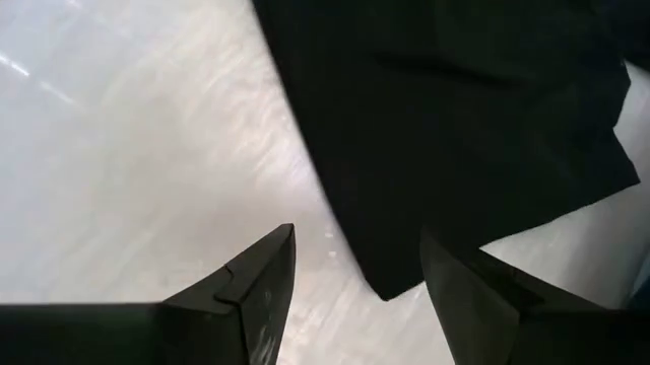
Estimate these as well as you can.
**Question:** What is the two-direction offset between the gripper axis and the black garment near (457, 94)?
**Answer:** right 2.7 inches and up 1.4 inches

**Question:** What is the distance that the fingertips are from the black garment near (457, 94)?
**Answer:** 5.4 inches

